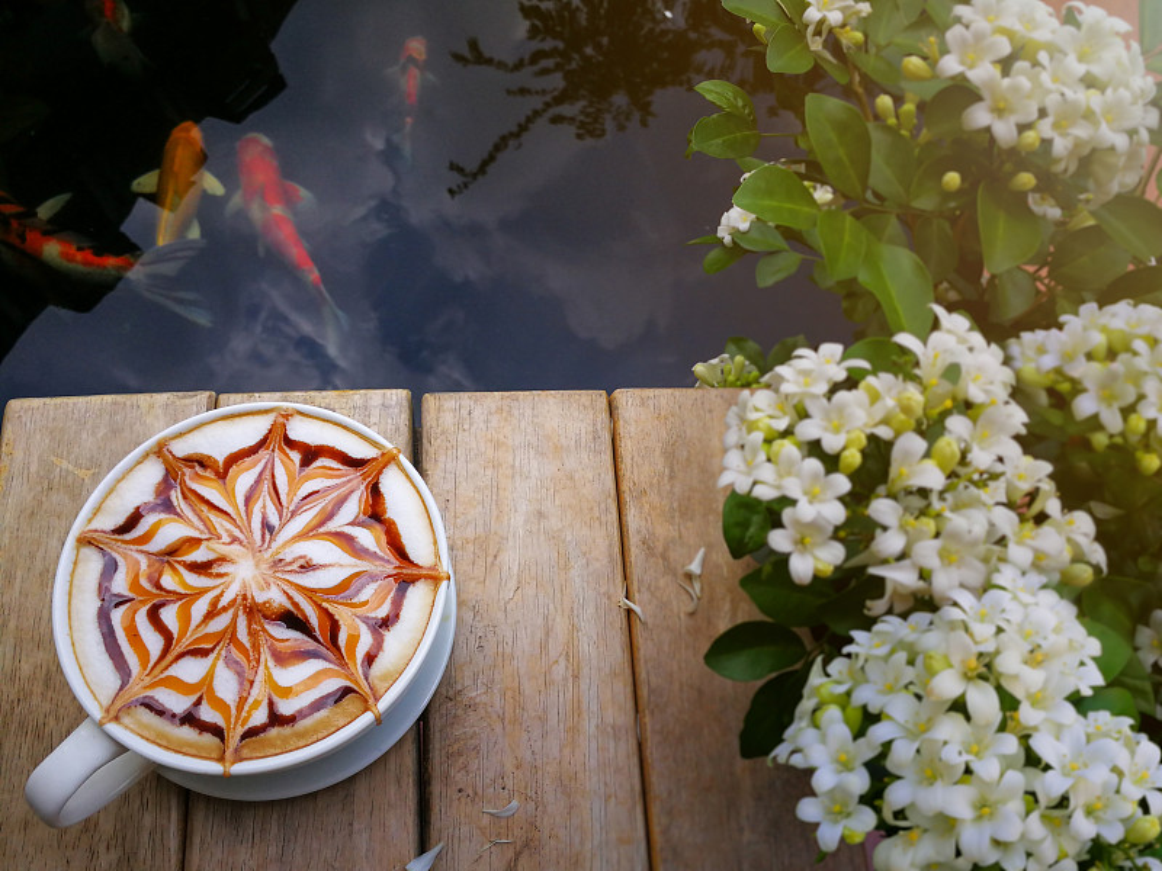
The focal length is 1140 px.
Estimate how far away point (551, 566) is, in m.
0.392
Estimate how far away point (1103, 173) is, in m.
0.310
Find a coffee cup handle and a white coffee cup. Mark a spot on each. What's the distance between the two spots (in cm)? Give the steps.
Coffee cup handle: at (83, 775), depth ≈ 31.6 cm
White coffee cup: at (129, 751), depth ≈ 32.8 cm
Gap in the image plane ≈ 0.9 cm
Depth gap = 32.8 − 31.6 = 1.2 cm
Straight-line distance = √(gap in the image plane² + depth gap²) = √(0.9² + 1.2²) = 1.5 cm
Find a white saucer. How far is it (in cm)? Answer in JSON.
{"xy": [346, 752], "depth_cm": 35.6}
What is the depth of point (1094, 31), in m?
0.306
